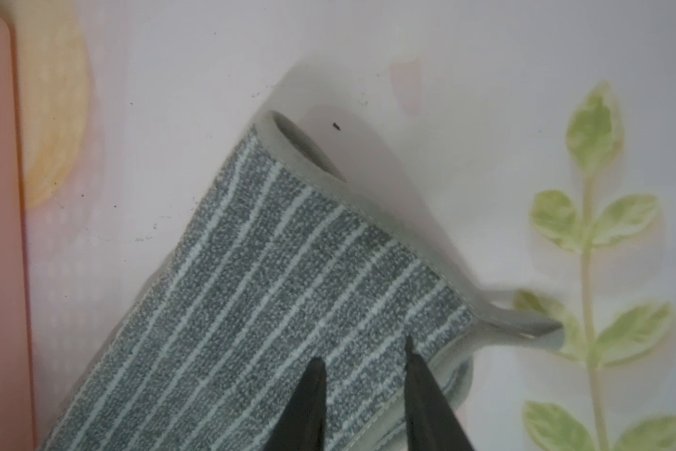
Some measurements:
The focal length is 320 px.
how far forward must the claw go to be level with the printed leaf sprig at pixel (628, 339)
2.4 cm.
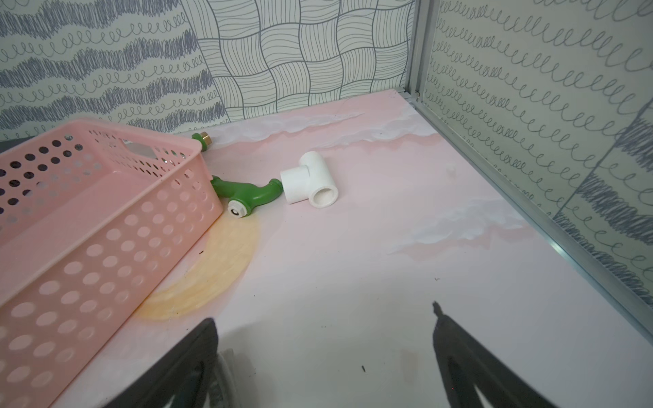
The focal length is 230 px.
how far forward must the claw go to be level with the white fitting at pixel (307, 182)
18.2 cm.
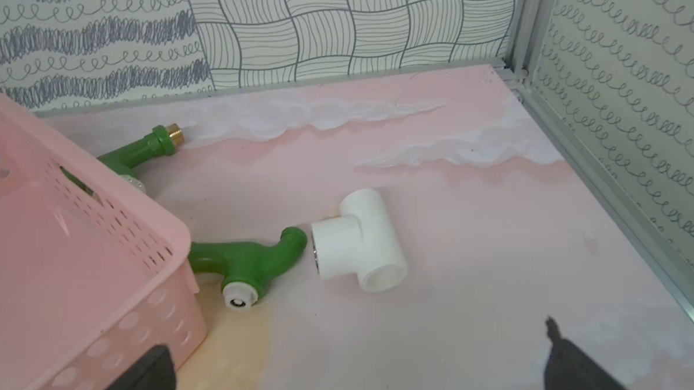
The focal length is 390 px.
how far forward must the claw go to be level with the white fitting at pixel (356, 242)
14.8 cm.
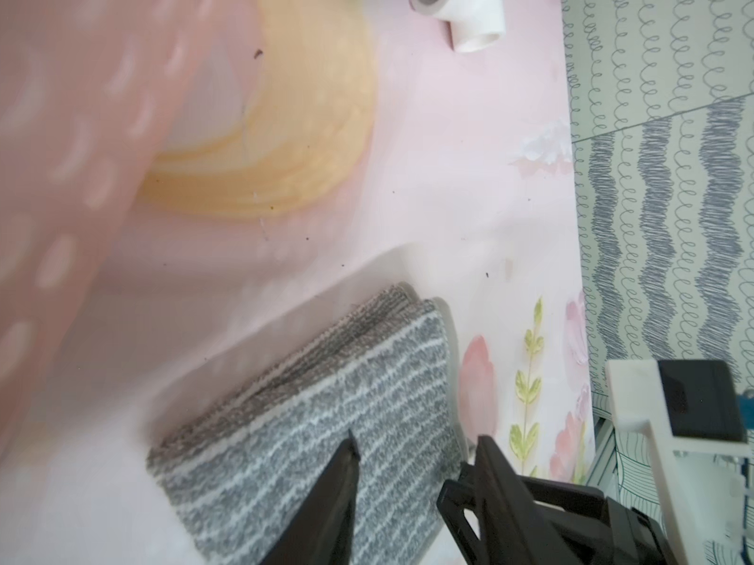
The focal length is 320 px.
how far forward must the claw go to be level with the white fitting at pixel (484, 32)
17.5 cm.
